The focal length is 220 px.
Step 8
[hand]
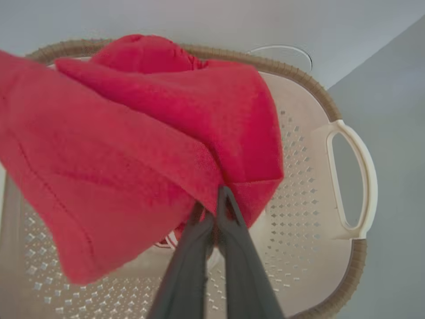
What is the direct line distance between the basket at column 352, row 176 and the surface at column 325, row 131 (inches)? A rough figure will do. 8 inches
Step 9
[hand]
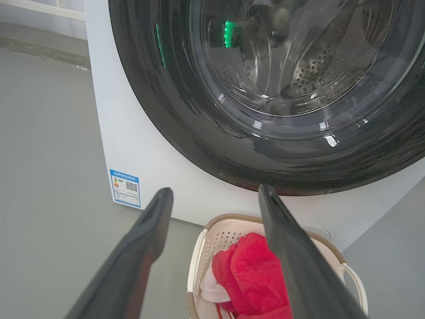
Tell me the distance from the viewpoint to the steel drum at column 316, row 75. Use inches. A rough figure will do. 11 inches
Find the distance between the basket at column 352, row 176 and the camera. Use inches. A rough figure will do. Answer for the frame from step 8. 14 inches
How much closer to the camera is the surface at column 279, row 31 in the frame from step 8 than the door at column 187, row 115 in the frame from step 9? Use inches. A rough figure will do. 5 inches
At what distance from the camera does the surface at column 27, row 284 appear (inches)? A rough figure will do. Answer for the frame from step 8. 6 inches
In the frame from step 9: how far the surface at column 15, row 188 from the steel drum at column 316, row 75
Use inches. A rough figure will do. 28 inches
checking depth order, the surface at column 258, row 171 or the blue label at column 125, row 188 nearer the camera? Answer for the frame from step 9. the surface at column 258, row 171
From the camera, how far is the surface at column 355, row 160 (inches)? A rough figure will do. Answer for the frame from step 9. 12 inches
